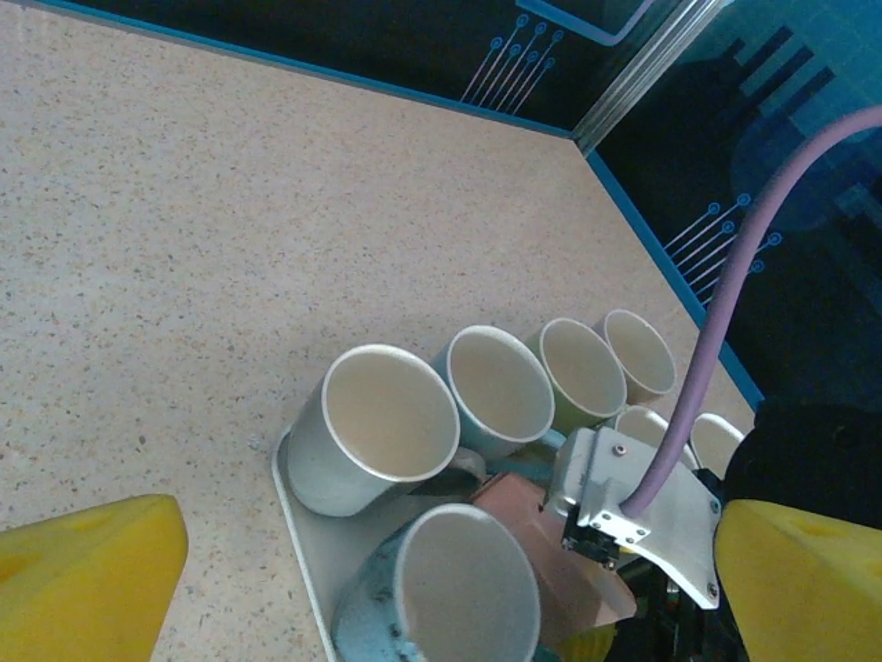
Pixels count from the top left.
**I'd like to know the width of the white mug at (375, 430). (in millimeters)**
100

**Where along the depth axis is the tray, counting from the camera? (in millimeters)**
330

